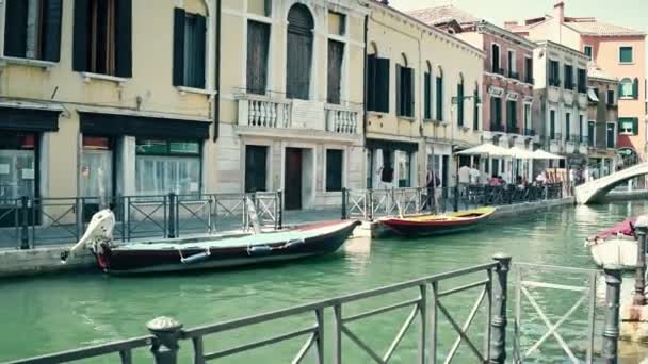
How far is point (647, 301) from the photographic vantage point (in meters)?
7.64

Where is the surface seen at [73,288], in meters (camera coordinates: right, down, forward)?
(-3.52, 1.50, 9.95)

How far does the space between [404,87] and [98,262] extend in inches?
603

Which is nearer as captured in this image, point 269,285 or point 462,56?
point 269,285

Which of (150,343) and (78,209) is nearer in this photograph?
(150,343)

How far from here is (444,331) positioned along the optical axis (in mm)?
7875

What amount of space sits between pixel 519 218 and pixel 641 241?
56.4ft

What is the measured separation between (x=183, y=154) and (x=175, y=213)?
277cm

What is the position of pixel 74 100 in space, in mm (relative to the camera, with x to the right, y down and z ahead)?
(-4839, -1579, 13742)

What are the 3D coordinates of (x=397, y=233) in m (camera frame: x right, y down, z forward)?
(1.74, 1.23, 16.95)

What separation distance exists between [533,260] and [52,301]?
370 inches

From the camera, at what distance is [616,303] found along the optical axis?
4.98 meters

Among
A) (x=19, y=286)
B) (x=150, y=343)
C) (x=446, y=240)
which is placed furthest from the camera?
(x=446, y=240)

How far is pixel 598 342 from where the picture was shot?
24.2ft

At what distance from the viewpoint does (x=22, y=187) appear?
43.0ft

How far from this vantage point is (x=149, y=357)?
22.2 ft

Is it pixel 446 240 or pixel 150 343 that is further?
pixel 446 240

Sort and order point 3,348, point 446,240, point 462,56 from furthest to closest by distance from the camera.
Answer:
point 462,56
point 446,240
point 3,348

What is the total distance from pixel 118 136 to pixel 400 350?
30.8ft

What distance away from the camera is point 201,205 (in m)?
15.6

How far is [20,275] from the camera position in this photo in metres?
10.3

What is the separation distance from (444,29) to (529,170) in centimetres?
1004

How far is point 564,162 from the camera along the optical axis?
41.5m
